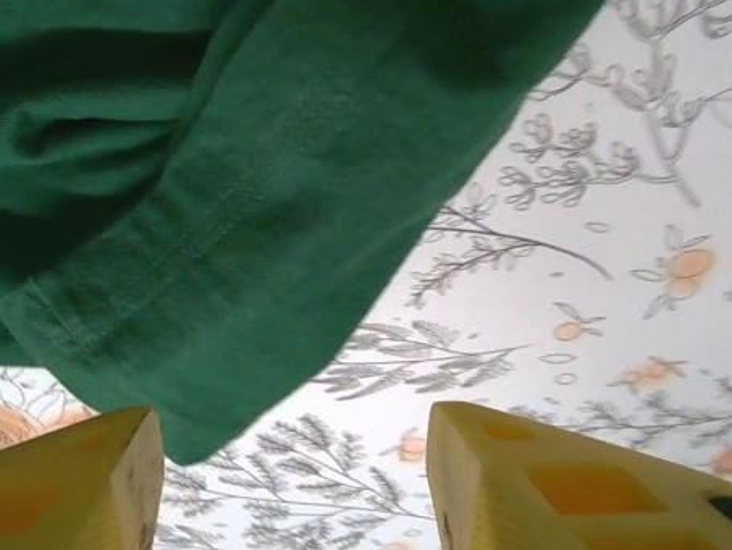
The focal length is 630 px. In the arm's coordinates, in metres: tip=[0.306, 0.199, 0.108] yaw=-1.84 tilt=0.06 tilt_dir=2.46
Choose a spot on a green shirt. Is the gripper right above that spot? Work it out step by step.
Green shirt: pixel (133, 80)
Where the gripper would land: (296, 226)
Offset right in the image: about -0.040 m
Offset up in the image: about 0.027 m
Image right, in the arm's axes = (cos(yaw), sin(yaw)) = (cos(-1.84), sin(-1.84)) = (-0.266, -0.964)
Image up, in the arm's axes = (-sin(yaw), cos(yaw)) = (0.964, -0.266)
Move = offset right * image right + offset up * image up = -0.040 * (-0.266, -0.964) + 0.027 * (0.964, -0.266) = (0.037, 0.031) m
Target = tip + move = (0.306, 0.199) + (0.037, 0.031) = (0.343, 0.230) m
Distance to move = sqrt(0.037^2 + 0.031^2) = 0.048 m
Lined up (within 0.02 m)? 0.048 >= 0.02, so no
